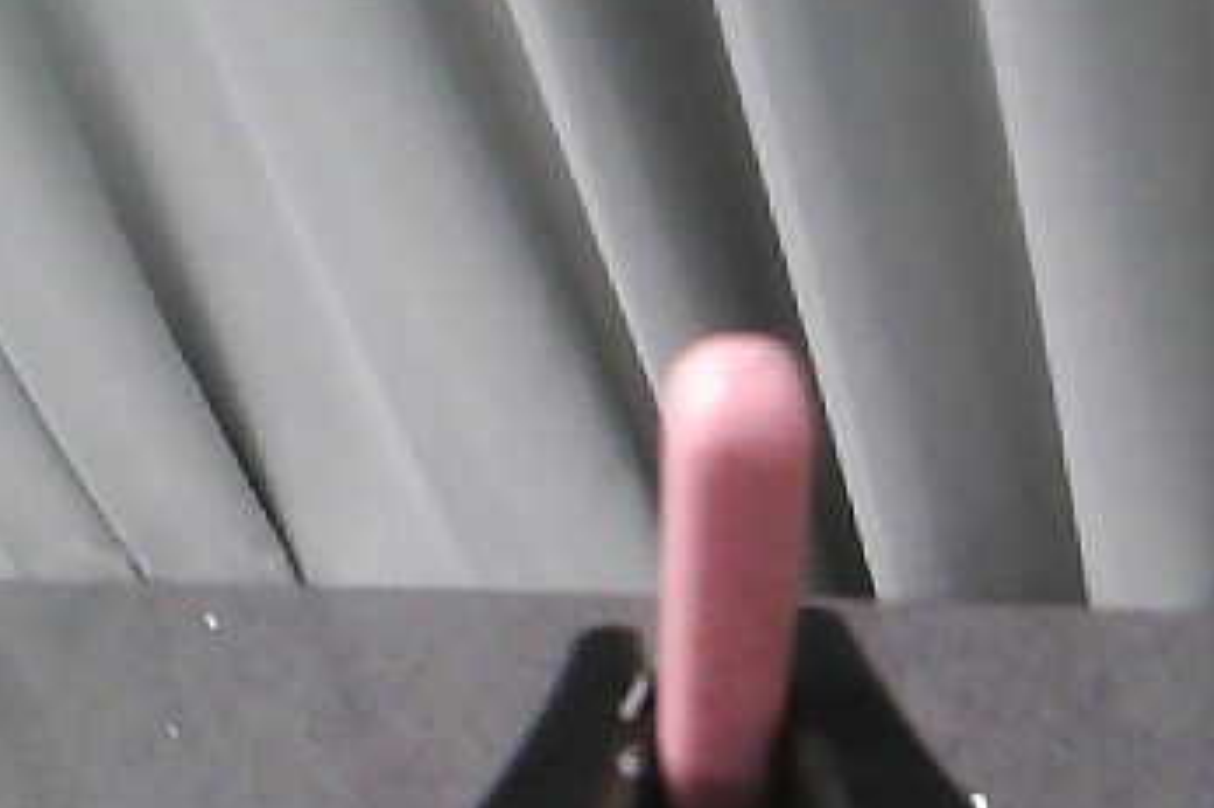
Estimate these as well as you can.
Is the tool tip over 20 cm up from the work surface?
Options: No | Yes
Yes
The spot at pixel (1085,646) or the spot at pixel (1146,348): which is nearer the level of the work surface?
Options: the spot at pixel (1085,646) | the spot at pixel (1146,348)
the spot at pixel (1085,646)
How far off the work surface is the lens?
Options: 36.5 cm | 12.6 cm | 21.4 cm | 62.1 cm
36.5 cm
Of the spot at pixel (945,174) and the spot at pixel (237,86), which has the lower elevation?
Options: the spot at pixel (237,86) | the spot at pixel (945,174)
the spot at pixel (945,174)
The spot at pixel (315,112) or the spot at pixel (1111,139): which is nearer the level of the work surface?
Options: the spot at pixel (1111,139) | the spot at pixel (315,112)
the spot at pixel (1111,139)
